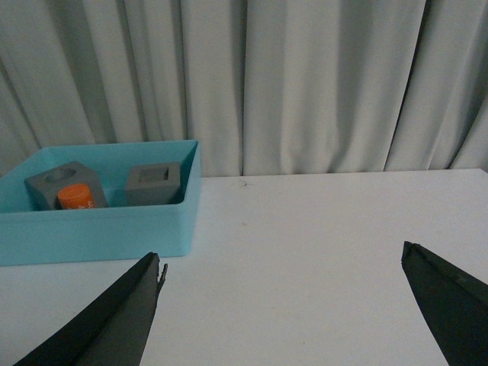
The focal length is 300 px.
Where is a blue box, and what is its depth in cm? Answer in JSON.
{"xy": [166, 225], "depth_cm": 43.0}
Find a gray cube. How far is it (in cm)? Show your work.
Position in the image: (153, 183)
Edge pixels: (125, 187), (180, 182)
Span in the image = sqrt((180 - 125)**2 + (187 - 182)**2) = 55 px
Actual span ~ 8.8 cm
Depth = focal length * actual span / span in the image = 300 * 8.8 / 55 = 48.0 cm
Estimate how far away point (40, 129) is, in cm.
61.5
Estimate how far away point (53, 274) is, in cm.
44.6
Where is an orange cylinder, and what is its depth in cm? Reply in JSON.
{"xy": [75, 196], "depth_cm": 47.2}
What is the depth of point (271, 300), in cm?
40.0
